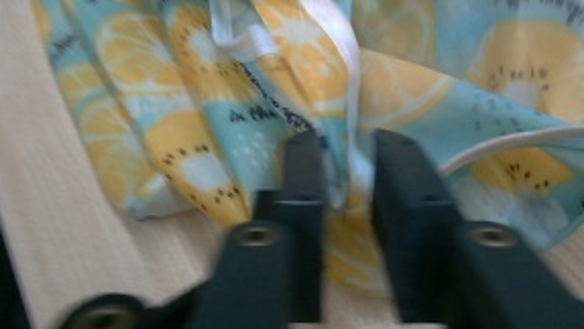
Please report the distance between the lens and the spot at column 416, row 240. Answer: Roughly 7.6 cm.
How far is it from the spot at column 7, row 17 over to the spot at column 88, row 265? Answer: That's roughly 11.7 cm.
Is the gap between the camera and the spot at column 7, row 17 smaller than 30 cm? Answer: yes
